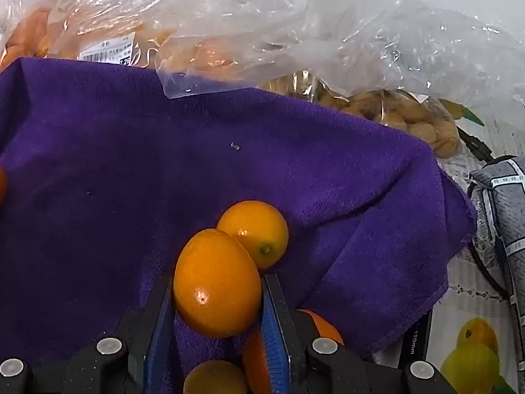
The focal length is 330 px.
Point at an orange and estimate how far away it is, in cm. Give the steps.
Position in the image: (217, 279)
Endpoints: (173, 283), (260, 283)
Size in the image = 260 − 173 = 87 px
Actual size ≈ 3.0 cm
Distance = focal length × actual size / size in the image = 330 × 3.0 / 87 = 11.4 cm
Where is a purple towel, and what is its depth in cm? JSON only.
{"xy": [117, 171], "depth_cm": 19.6}
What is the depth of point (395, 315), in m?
0.123
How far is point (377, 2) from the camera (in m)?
0.149
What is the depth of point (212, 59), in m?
0.192
